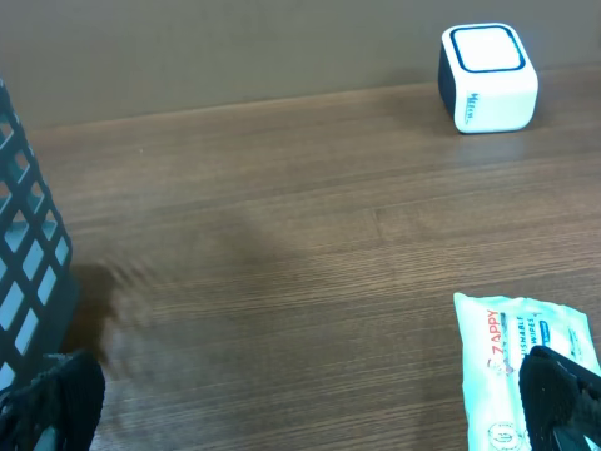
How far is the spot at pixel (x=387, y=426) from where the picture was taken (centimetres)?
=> I'd estimate 22.4 cm.
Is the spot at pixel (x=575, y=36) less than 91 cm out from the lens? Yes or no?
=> yes
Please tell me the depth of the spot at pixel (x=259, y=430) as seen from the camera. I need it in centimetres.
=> The camera is 22.9 cm from the spot at pixel (x=259, y=430).
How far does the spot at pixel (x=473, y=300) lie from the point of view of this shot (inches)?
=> Roughly 10.0 in.
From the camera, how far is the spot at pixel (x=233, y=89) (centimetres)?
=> Around 57.8 cm.
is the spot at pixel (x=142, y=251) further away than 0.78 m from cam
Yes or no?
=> no
